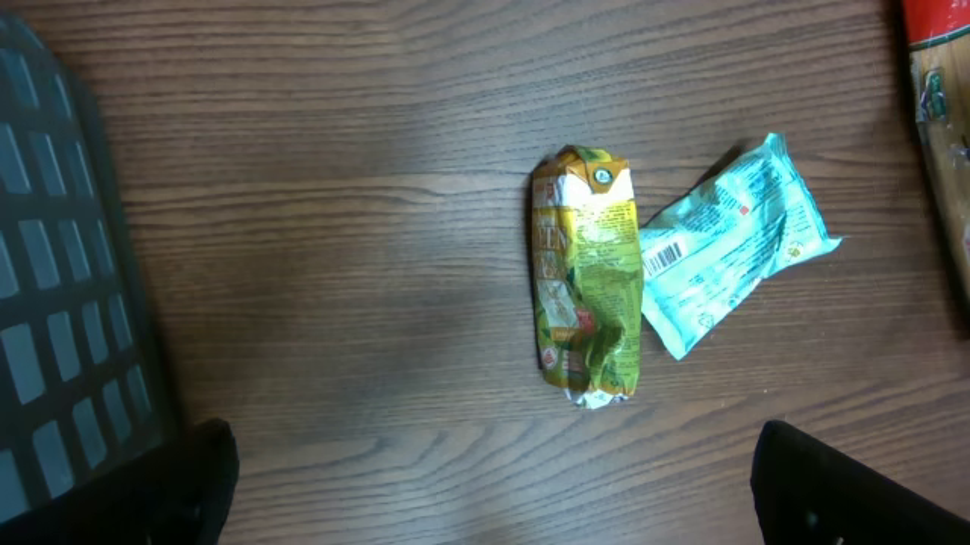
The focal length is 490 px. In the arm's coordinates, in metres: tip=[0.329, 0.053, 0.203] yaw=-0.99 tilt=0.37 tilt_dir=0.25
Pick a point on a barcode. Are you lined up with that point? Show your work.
Barcode: pixel (669, 256)
Where the gripper would land: (442, 291)
Offset right in the picture ≈ 0.134 m
Offset up in the picture ≈ 0.023 m
Picture right, in the arm's axes = (cos(yaw), sin(yaw)) = (cos(-0.99), sin(-0.99)) = (0.549, -0.836)
Picture up, in the arm's axes = (-sin(yaw), cos(yaw)) = (0.836, 0.549)
Move = offset right · picture right + offset up · picture up = 0.134 · (0.549, -0.836) + 0.023 · (0.836, 0.549) = (0.093, -0.099) m
Target = tip + move = (0.329, 0.053) + (0.093, -0.099) = (0.422, -0.046) m
Length of the move = √(0.093² + (-0.099)²) = 0.136 m
Lined up (within 0.02 m)? 0.136 ≥ 0.02, so no
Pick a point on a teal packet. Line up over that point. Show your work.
Teal packet: pixel (743, 229)
Where the gripper would land: (442, 291)
Offset right in the picture ≈ 0.180 m
Offset up in the picture ≈ 0.041 m
Picture right, in the arm's axes = (cos(yaw), sin(yaw)) = (cos(-0.99), sin(-0.99)) = (0.549, -0.836)
Picture up, in the arm's axes = (-sin(yaw), cos(yaw)) = (0.836, 0.549)
Move = offset right · picture right + offset up · picture up = 0.180 · (0.549, -0.836) + 0.041 · (0.836, 0.549) = (0.133, -0.128) m
Target = tip + move = (0.329, 0.053) + (0.133, -0.128) = (0.462, -0.075) m
Length of the move = √(0.133² + (-0.128)²) = 0.185 m
Lined up to begin with (within 0.02 m)? 0.185 ≥ 0.02, so no
